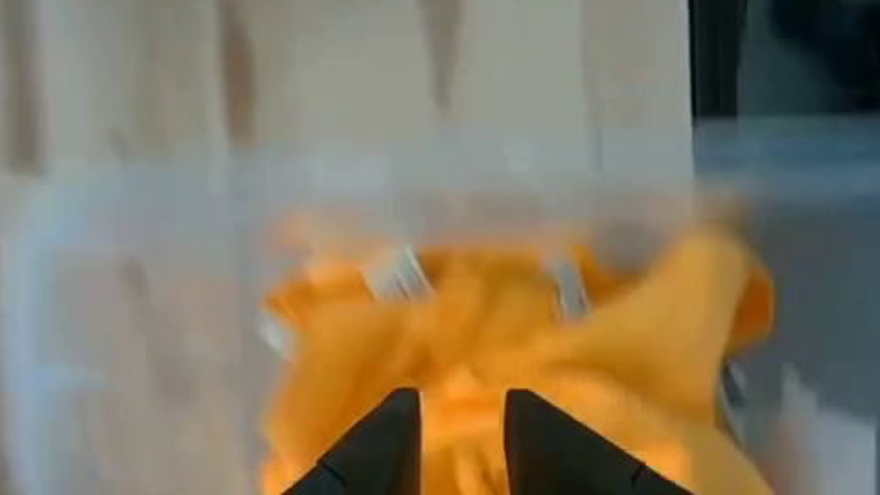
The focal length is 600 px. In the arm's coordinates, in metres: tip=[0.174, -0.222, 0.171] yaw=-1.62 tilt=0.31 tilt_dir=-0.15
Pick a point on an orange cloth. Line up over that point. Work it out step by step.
Orange cloth: pixel (453, 346)
Going straight down, the gripper lands at: (436, 360)
Gap right in the image ≈ 0.006 m
Gap up in the image ≈ 0.005 m
Image right, in the arm's axes = (cos(yaw), sin(yaw)) = (cos(-1.62), sin(-1.62)) = (-0.049, -0.999)
Image up, in the arm's axes = (-sin(yaw), cos(yaw)) = (0.999, -0.049)
Move = gap right × image right + gap up × image up = 0.006 × (-0.049, -0.999) + 0.005 × (0.999, -0.049) = (0.005, -0.006) m
Target = tip + move = (0.174, -0.222) + (0.005, -0.006) = (0.179, -0.228) m
Length of the move = √(0.005² + (-0.006)²) = 0.008 m
Lined up to begin with (within 0.02 m)? 0.008 < 0.02, so yes
